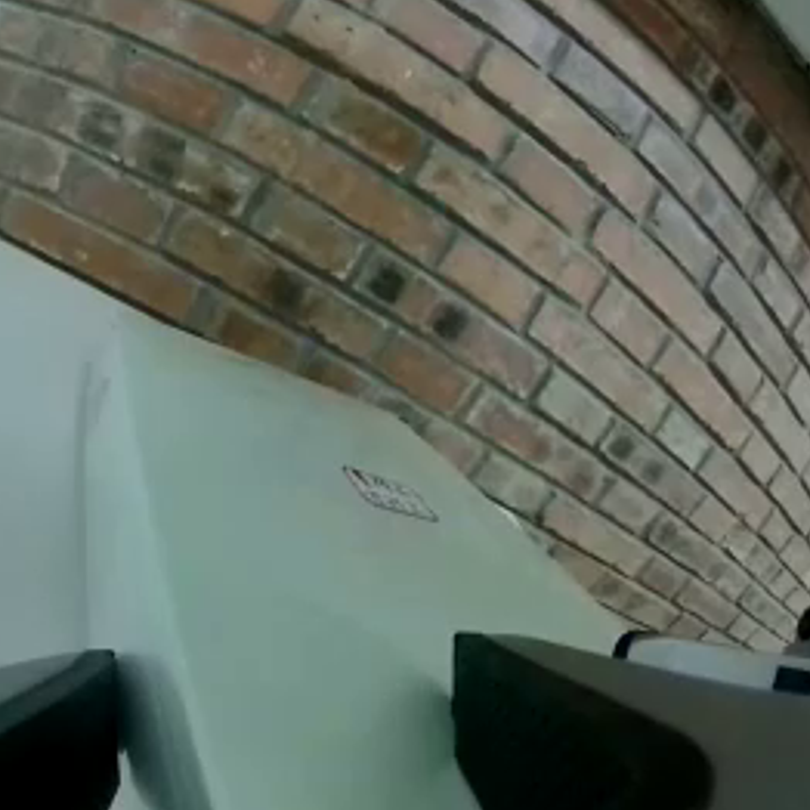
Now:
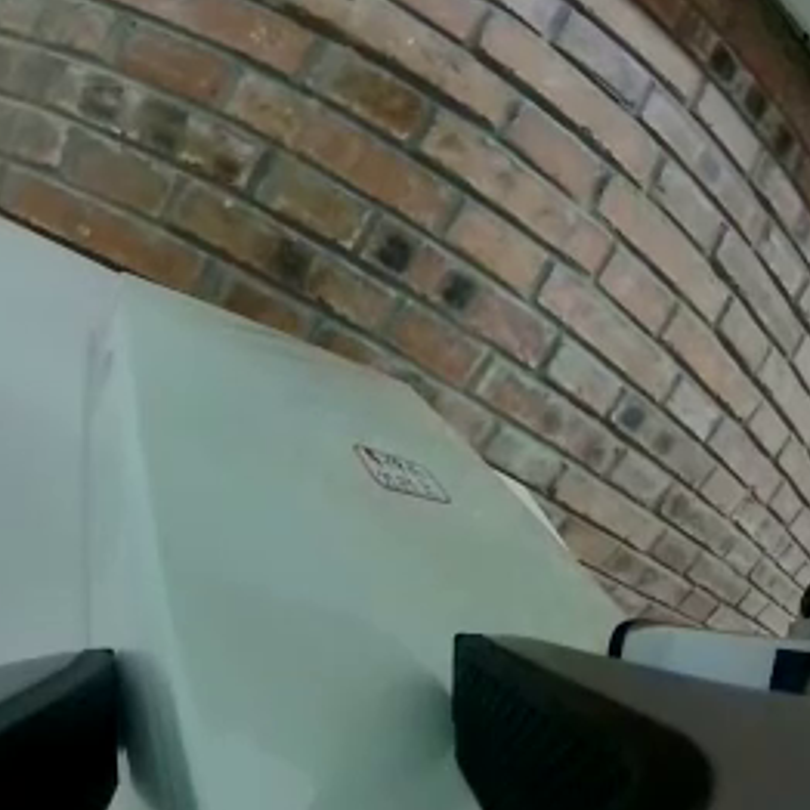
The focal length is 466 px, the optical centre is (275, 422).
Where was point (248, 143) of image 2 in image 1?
[244, 174]
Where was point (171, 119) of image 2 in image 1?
[169, 147]
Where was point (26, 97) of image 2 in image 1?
[26, 122]
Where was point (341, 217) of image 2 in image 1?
[335, 249]
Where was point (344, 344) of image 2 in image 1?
[334, 374]
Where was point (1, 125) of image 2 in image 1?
[2, 148]
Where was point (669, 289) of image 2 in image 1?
[661, 320]
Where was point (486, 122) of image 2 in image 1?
[482, 155]
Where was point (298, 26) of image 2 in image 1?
[296, 56]
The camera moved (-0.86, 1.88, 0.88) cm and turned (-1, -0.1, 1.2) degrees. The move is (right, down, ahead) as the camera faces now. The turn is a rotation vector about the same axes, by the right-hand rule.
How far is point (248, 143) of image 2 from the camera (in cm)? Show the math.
Same point in image 1: (244, 174)
Lens distortion: too large to triangulate
Depth ≈ 39.7 cm
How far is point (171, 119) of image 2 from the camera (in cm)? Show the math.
Same point in image 1: (169, 147)
Lens distortion: too large to triangulate
Depth ≈ 38.8 cm
